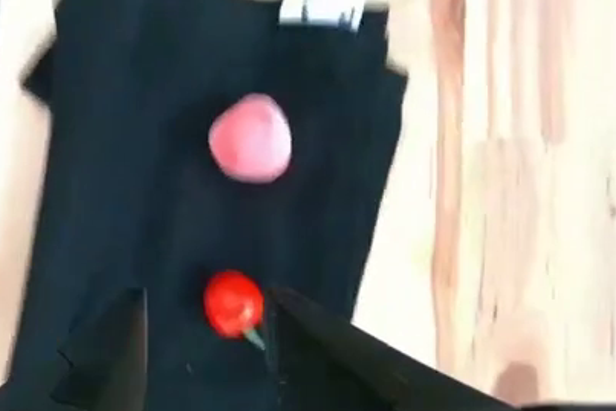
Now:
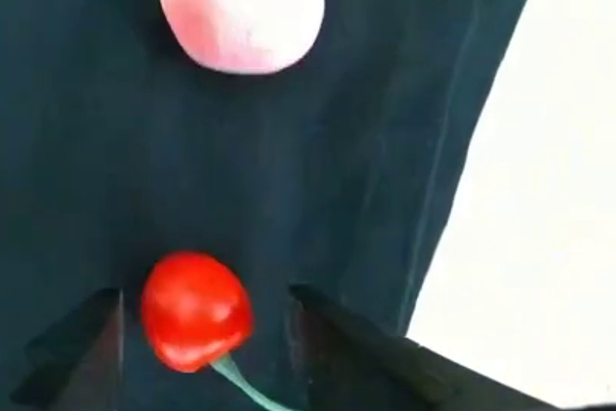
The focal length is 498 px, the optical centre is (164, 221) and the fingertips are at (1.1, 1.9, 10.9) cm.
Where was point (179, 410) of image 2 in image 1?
[227, 362]
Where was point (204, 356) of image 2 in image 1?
[240, 329]
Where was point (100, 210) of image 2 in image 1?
[179, 250]
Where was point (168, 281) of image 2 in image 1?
[218, 286]
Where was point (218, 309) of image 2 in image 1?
[246, 301]
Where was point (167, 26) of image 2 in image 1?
[213, 158]
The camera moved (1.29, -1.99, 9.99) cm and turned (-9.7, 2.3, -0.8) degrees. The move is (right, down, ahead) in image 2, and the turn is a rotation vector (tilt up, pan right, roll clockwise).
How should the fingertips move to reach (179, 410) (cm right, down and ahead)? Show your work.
In image 1: (227, 362)
Lens distortion: small
With the camera's turn undone = (227, 362) rotated by (9.7, -2.3, 0.8) degrees = (204, 275)
Parallax in y = 275 − 410 = -135 px
Pixels from centre = 275 − 221 = 54 px
Depth = (focal length × move down − pixels from centre × move ahead) ÷ parallax = (498 × (-1.99) − 54 × 9.99) ÷ (-135) = (-991.02 − 539.46) ÷ (-135) = -1530.48 ÷ (-135) = 11.3 cm
Right of the camera = (x − centre x) × depth ÷ focal length = (179 − 164) × 11.3 ÷ 498 = 0.3 cm
Down from the camera = (y − centre y) × depth ÷ focal length = (410 − 221) × 11.3 ÷ 498 = 4.3 cm
Offset = (right, down, depth) − fingertips = (0.3, 4.3, 11.3) − (1.1, 1.9, 10.9) = (-0.8, 2.4, 0.4) cm
Between the fingers? no
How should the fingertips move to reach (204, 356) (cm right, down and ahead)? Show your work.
In image 1: (240, 329)
Lens distortion: small
With the camera's turn undone = (240, 329) rotated by (9.7, -2.3, 0.8) degrees = (217, 244)
Parallax in y = 244 − 356 = -112 px
Pixels from centre = 244 − 221 = 23 px
Depth = (focal length × move down − pixels from centre × move ahead) ÷ parallax = (498 × (-1.99) − 23 × 9.99) ÷ (-112) = (-991.02 − 229.77) ÷ (-112) = -1220.79 ÷ (-112) = 10.9 cm
Right of the camera = (x − centre x) × depth ÷ focal length = (204 − 164) × 10.9 ÷ 498 = 0.9 cm
Down from the camera = (y − centre y) × depth ÷ focal length = (356 − 221) × 10.9 ÷ 498 = 3.0 cm
Offset = (right, down, depth) − fingertips = (0.9, 3.0, 10.9) − (1.1, 1.9, 10.9) = (-0.2, 1.1, 0.0) cm
Between the fingers? maybe
